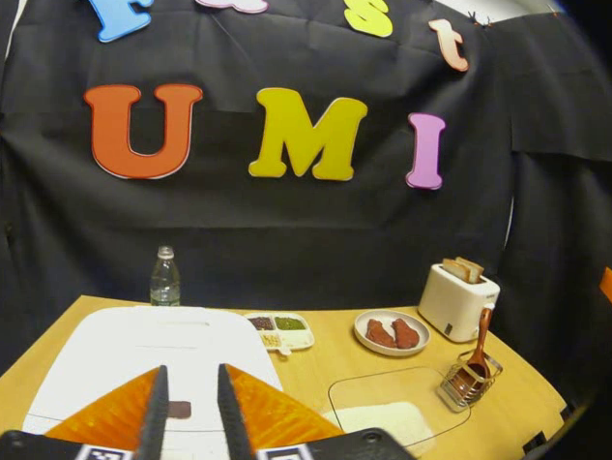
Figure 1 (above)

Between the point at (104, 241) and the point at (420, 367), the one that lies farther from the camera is the point at (104, 241).
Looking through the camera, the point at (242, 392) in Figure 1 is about 0.102 m away.
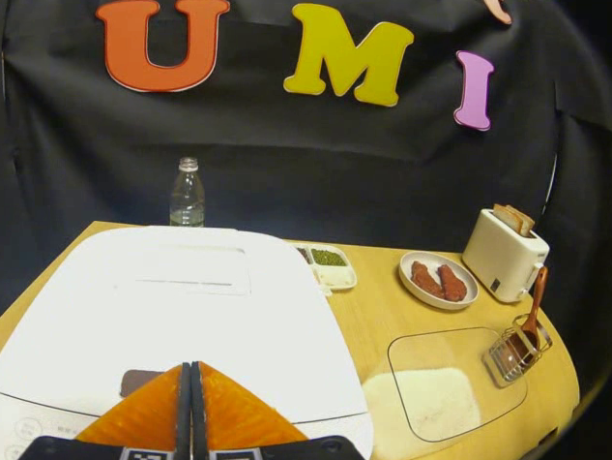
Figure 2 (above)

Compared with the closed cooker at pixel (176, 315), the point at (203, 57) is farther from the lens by 0.401 m.
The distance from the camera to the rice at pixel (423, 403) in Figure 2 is 0.321 m.
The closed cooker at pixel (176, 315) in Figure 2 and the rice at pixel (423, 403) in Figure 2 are 0.336 m apart.
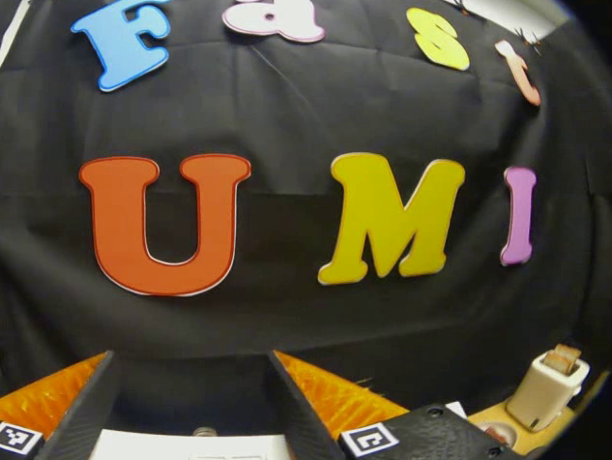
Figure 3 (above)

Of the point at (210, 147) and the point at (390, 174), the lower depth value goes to the point at (210, 147).
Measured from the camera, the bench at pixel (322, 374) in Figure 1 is 0.542 m away.
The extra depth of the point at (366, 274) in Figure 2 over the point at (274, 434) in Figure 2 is 0.563 m.
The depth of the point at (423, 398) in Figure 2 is 0.331 m.
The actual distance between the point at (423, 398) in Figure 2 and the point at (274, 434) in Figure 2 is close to 0.345 m.
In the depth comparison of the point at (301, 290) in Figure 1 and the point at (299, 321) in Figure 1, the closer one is the point at (299, 321) in Figure 1.
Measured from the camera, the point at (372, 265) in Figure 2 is 0.687 m away.
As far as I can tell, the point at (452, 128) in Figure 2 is 0.892 m from the camera.
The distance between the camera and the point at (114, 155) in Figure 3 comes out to 0.507 m.
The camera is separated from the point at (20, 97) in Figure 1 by 0.513 m.
